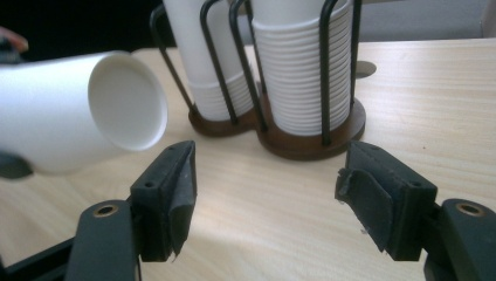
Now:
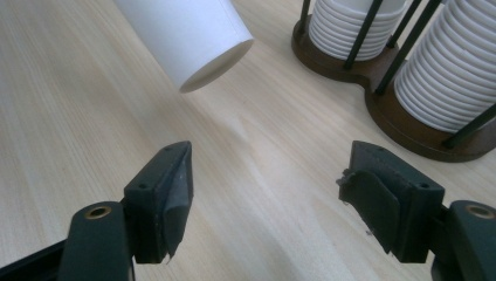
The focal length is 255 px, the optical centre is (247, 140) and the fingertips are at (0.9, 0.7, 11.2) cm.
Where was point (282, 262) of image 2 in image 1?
out of view
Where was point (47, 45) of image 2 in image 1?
out of view
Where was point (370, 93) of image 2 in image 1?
[259, 133]
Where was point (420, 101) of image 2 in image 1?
[290, 122]
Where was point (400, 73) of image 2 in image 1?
[271, 109]
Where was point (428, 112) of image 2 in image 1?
[300, 127]
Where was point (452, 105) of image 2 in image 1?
[307, 115]
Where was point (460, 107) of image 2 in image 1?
[312, 113]
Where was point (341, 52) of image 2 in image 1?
[224, 115]
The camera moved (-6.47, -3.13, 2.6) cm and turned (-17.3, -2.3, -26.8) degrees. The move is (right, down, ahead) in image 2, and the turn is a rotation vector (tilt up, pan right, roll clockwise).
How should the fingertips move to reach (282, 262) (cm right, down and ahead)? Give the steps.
Same point in image 1: out of view, so can't triangulate
Depth ≈ 14.8 cm
Right of the camera = (x - centre x) × depth / focal length = (282 - 247) × 14.8 / 255 = 2.0 cm
Down from the camera = (y - centre y) × depth / focal length = (262 - 140) × 14.8 / 255 = 7.1 cm
Offset = (right, down, depth) - fingertips = (2.0, 7.1, 14.8) - (0.9, 0.7, 11.2) = (1.1, 6.4, 3.6) cm
Between the fingers? no
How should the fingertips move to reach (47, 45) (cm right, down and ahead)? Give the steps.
Same point in image 1: out of view, so can't triangulate
Depth ≈ 25.1 cm
Right of the camera ≈ -19.9 cm
Down from the camera ≈ -9.5 cm
Offset = (right, down, depth) - fingertips = (-19.9, -9.5, 25.1) - (0.9, 0.7, 11.2) = (-20.8, -10.2, 13.9) cm
Between the fingers? no
